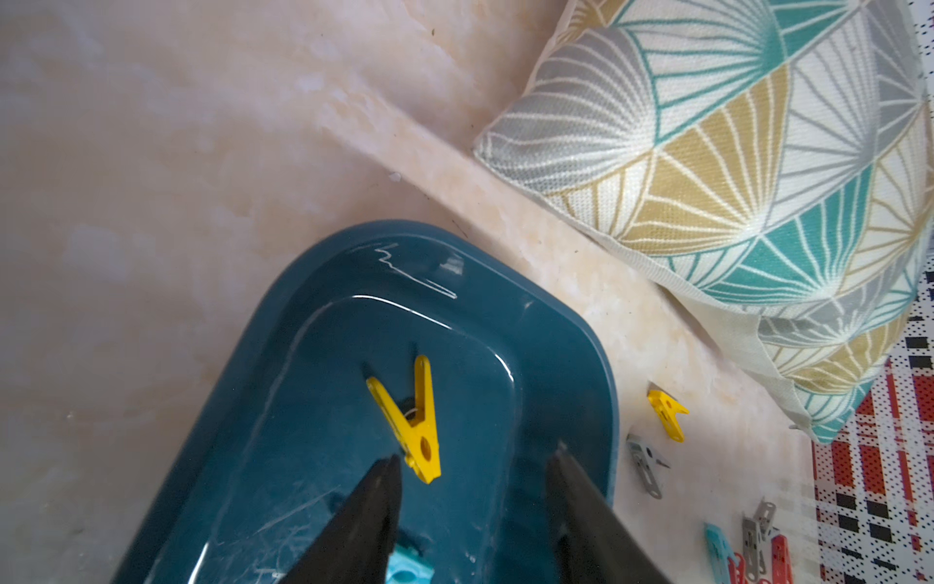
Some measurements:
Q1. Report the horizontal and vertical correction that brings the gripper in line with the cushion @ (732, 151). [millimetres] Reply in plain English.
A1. Aiming the tool tip at the cushion @ (732, 151) without moving forward requires 113mm right and 74mm up.

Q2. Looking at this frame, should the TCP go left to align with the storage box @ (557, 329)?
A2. no

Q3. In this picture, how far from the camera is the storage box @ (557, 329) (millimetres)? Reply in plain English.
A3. From the viewpoint of this photo, the storage box @ (557, 329) is 162mm away.

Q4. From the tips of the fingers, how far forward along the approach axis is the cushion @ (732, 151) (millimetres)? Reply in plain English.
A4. The forward offset of the cushion @ (732, 151) from the gripper's fingertips along the approach axis is 89mm.

